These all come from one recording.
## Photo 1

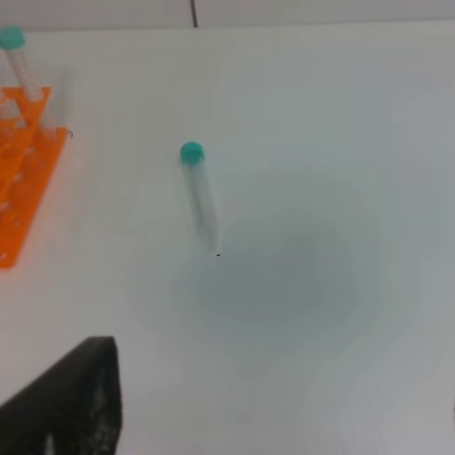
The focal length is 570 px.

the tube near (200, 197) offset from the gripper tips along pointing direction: 37.4 centimeters
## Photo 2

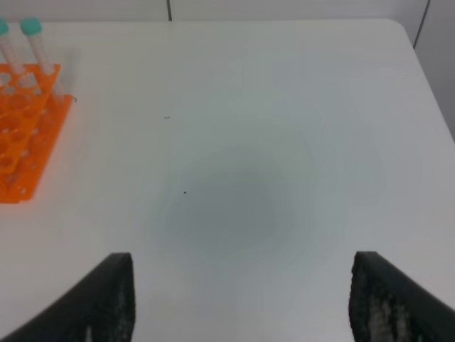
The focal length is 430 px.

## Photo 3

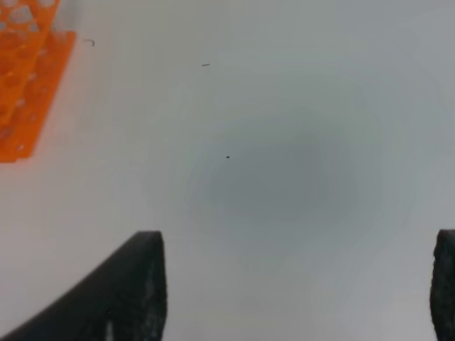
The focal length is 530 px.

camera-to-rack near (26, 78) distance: 44.4 centimeters
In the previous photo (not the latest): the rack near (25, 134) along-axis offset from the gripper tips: 32.9 centimeters
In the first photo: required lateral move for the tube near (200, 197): left
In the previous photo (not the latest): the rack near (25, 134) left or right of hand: left
